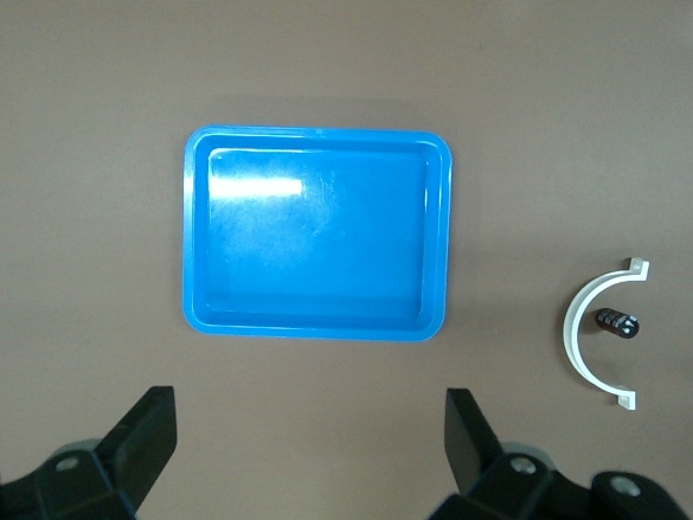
Moving forward 83 centimeters along where it's aimed, does the hand stay short of the blue tray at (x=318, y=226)? Answer yes or no.
=> No
How far do you have to raise or lower the gripper, in its own frame, to point straight at the blue tray? No need to be exact. Use a full sentence.
=> In the wrist view, the vertical jog that puts the tool tip in line with the blue tray is 4 centimeters up.
